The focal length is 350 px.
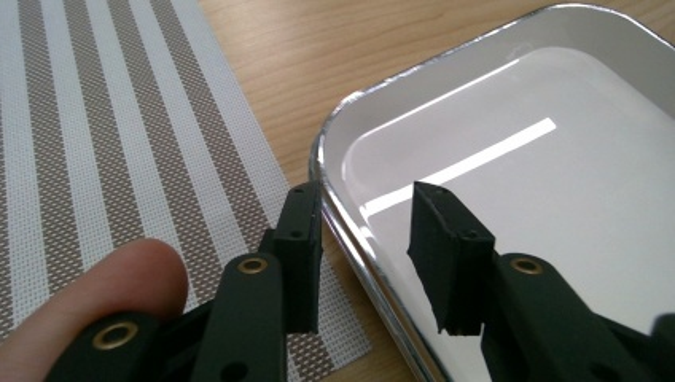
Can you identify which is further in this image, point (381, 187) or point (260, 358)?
point (381, 187)

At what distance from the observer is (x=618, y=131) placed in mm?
174

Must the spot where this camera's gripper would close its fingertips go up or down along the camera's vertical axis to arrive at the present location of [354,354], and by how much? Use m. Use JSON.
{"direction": "down", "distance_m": 0.048}

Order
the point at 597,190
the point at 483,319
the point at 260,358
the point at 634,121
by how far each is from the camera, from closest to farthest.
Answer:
the point at 260,358 < the point at 483,319 < the point at 597,190 < the point at 634,121

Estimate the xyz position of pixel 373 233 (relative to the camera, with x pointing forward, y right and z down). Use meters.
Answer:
(0.134, 0.014, 0.016)

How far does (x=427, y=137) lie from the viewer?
0.542ft

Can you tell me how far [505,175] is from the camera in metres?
0.157

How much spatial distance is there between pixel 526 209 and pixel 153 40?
208mm

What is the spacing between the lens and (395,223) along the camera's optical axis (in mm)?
135

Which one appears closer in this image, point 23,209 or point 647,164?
point 23,209

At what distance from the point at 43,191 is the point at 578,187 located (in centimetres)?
23.0

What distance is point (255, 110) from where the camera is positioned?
16.9cm

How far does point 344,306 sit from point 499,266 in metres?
0.070

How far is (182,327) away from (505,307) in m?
0.058

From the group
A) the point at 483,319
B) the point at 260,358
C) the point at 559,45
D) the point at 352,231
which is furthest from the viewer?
the point at 559,45

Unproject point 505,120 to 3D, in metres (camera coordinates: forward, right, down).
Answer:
(0.173, 0.084, -0.036)

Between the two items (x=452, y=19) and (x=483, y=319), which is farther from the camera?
(x=452, y=19)

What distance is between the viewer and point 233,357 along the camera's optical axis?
0.047m

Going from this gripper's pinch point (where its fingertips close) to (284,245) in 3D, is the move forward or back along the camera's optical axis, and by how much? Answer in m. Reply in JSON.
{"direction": "back", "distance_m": 0.041}

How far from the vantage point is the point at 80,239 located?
0.131 meters

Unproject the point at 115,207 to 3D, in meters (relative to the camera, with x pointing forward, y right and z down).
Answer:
(0.138, -0.090, 0.007)

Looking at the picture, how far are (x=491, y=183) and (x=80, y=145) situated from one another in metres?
0.184

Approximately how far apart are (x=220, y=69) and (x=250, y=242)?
3.95 inches

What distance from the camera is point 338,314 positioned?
124 mm

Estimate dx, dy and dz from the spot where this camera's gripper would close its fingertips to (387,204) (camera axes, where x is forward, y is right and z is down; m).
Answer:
(0.028, 0.011, -0.002)

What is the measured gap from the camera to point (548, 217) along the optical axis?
0.485 feet

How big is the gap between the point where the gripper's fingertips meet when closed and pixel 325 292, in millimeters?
36
